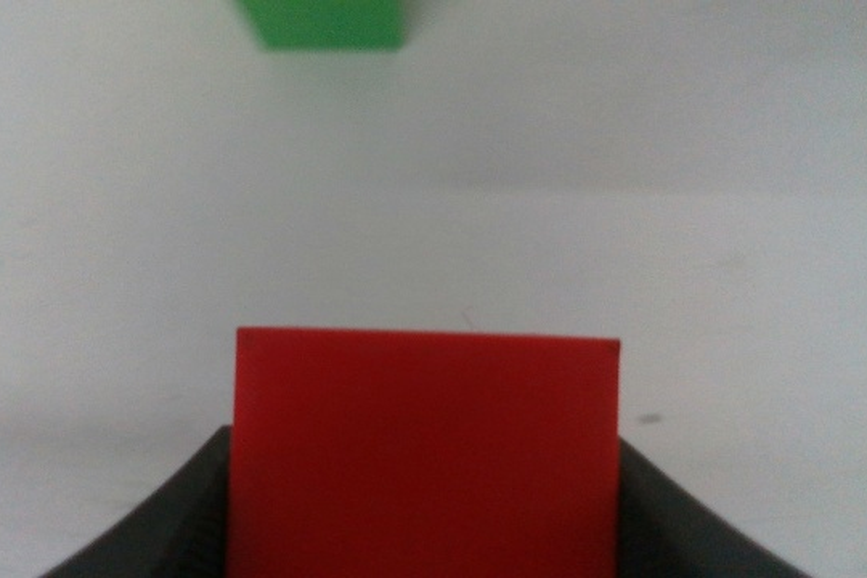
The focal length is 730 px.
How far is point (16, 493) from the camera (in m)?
0.264
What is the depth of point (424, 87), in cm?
25.8
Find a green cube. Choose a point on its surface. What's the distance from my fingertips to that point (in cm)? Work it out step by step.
Where the fingertips would meet: at (411, 481), depth ≈ 11.9 cm
Green cube: at (326, 32), depth ≈ 25.5 cm
Forward = object depth - fingertip depth = 25.5 - 11.9 = 13.6 cm
Right of the fingertips ≈ -2.2 cm
Down from the fingertips ≈ -12.1 cm
Straight-line distance = sqrt(forward^2 + right^2 + down^2) = sqrt(13.6^2 + (-2.2)^2 + (-12.1)^2) = 18.3 cm
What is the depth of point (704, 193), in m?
0.247
